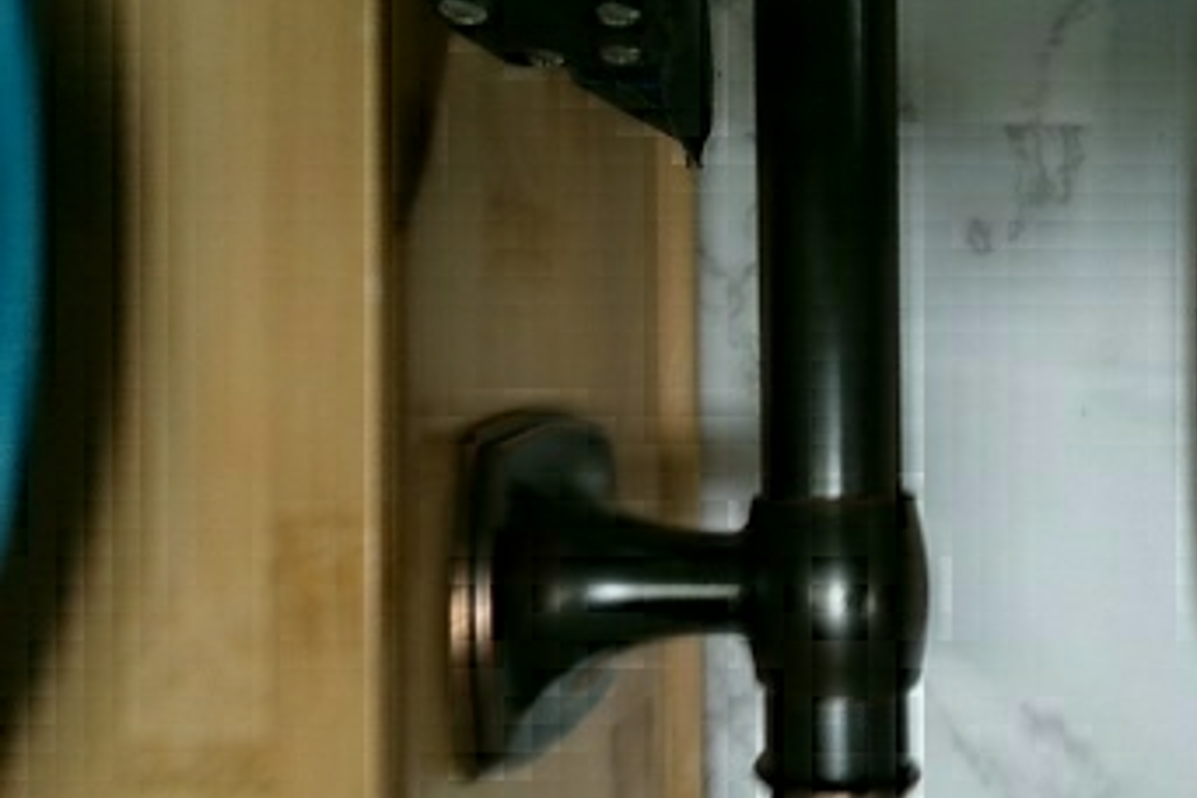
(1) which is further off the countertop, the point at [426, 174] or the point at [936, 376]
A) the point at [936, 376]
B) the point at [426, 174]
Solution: B) the point at [426, 174]
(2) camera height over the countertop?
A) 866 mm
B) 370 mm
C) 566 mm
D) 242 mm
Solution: D) 242 mm
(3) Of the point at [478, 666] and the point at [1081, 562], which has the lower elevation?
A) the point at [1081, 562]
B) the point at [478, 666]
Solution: A) the point at [1081, 562]
